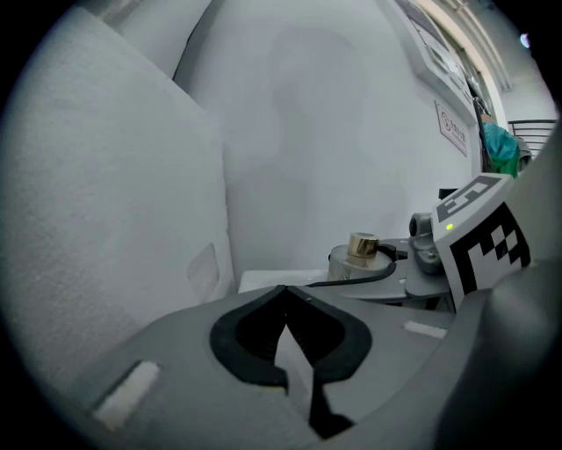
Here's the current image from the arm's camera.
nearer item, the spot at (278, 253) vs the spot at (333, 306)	the spot at (333, 306)
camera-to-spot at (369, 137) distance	188 mm
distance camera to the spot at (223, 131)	164 mm
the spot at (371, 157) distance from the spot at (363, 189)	61 mm
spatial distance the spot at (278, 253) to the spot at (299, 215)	74 mm
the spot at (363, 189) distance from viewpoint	210 mm
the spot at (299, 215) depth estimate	211 mm
